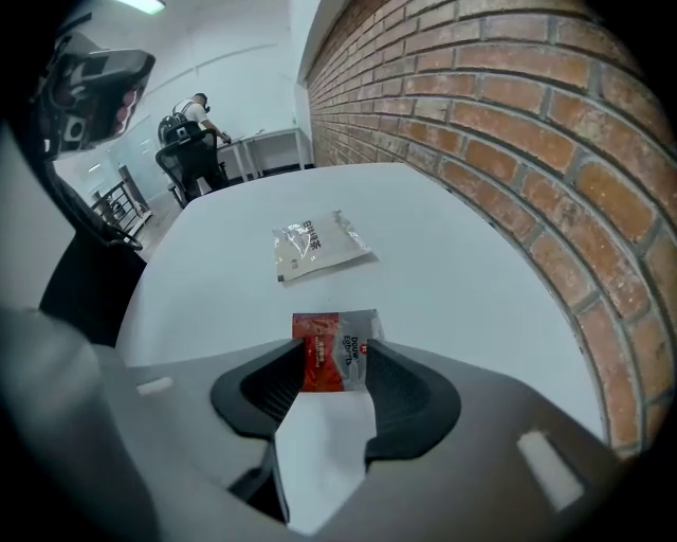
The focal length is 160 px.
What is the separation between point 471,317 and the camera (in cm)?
11.7

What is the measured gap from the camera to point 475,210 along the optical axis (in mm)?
228

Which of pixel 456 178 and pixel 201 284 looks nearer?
pixel 201 284

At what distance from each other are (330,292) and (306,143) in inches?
113.45

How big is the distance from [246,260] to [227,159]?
304.7cm

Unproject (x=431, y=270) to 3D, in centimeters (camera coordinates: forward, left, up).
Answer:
(15.2, -9.8, -0.4)

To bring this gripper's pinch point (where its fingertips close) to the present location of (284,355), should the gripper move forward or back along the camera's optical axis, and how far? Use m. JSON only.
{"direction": "back", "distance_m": 0.023}

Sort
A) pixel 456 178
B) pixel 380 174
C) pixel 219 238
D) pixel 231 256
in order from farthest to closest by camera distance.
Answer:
pixel 380 174 > pixel 456 178 > pixel 219 238 > pixel 231 256

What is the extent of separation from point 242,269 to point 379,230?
0.169 metres

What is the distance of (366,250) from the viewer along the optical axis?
162 millimetres

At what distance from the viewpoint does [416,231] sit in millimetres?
192

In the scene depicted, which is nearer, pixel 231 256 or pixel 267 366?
pixel 267 366

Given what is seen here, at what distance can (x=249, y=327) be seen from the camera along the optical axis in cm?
12.1

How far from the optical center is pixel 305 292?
0.465 feet

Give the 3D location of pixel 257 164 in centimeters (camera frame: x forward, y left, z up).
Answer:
(227.9, 137.6, 175.9)

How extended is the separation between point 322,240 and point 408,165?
38.6cm

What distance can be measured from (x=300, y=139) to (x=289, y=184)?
2.613 meters

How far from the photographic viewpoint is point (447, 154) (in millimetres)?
244

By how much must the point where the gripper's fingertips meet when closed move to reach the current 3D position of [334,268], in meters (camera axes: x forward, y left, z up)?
(0.051, -0.004, 0.051)

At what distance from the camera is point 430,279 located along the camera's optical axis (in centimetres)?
14.5

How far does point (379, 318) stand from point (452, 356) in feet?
0.223

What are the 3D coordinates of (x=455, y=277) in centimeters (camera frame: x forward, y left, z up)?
(14.4, -12.4, -1.2)

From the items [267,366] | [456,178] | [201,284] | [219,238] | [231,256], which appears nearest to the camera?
[267,366]

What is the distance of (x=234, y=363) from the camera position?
65 millimetres

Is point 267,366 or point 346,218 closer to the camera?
point 267,366

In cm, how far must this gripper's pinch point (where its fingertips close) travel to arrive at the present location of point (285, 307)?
5.0

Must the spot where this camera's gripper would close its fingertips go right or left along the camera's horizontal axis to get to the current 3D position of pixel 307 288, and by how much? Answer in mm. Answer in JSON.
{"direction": "left", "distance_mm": 21}
